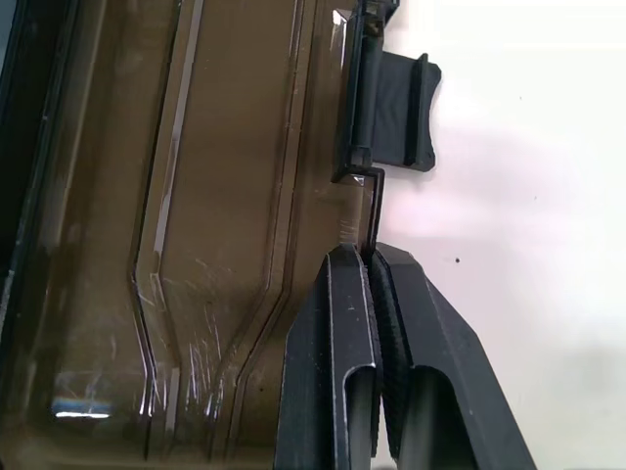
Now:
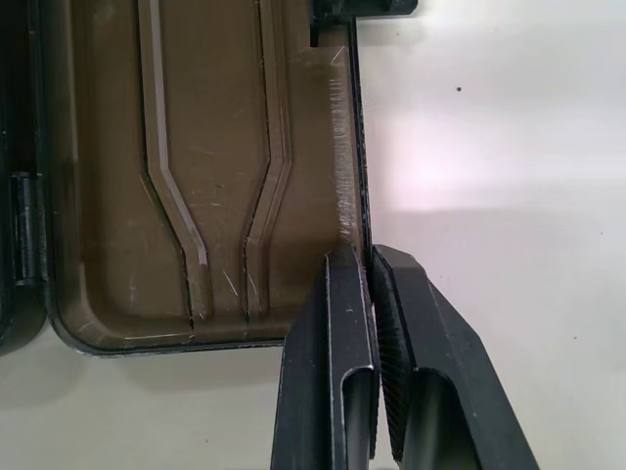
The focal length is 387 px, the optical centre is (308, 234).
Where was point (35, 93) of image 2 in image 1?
[24, 187]
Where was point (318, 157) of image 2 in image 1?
hidden
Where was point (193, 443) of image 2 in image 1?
out of view
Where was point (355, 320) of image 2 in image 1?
on the gripper
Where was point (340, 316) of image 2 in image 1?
on the gripper
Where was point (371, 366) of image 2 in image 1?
on the gripper
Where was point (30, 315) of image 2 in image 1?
out of view
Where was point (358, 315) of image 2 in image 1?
on the gripper
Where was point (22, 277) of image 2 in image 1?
out of view
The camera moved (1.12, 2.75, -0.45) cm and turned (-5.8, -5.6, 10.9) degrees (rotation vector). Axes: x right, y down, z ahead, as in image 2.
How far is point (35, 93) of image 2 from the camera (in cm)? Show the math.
Match in image 1: (24, 187)
Lens distortion: small
Without the rotation = (24, 187) rotated by (5.8, 5.6, -10.9) degrees = (69, 200)
Disparity in y = 200 - 93 = 107 px
Pixels from centre = 200 - 234 = -34 px
Depth = (focal length * move down - pixels from centre * move ahead) / disparity = (387 * 2.75 - (-34) * (-0.45)) / 107 = (1064.25 - 15.3) / 107 = 1048.95 / 107 = 9.8 cm
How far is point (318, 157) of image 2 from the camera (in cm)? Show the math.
Match in image 1: hidden, so can't triangulate
Estimated depth ~ 10.2 cm
